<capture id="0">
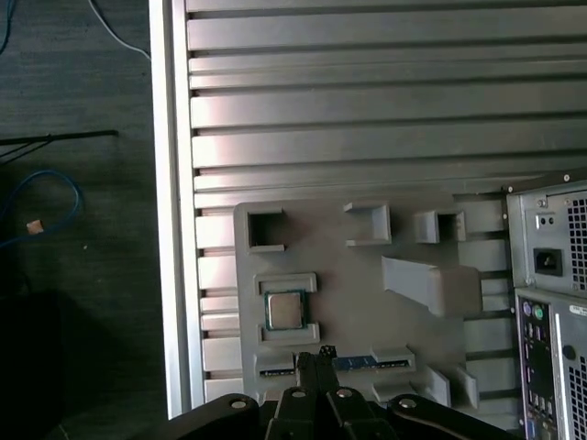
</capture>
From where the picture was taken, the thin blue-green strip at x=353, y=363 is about 33.5 cm away.
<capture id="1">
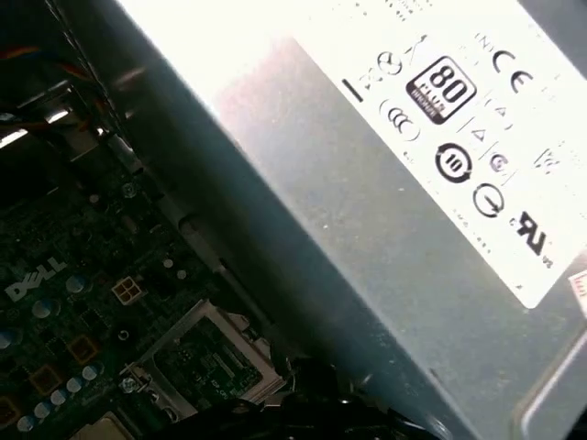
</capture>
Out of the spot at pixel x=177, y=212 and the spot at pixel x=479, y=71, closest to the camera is the spot at pixel x=479, y=71.
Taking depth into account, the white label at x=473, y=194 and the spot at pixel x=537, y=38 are 3.6 cm apart.
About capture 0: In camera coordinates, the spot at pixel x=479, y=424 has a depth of 9.4 cm.
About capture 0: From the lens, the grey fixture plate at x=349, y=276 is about 35.4 cm away.
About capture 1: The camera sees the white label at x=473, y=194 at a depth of 5.8 cm.
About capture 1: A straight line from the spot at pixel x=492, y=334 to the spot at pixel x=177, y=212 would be 16.7 cm long.
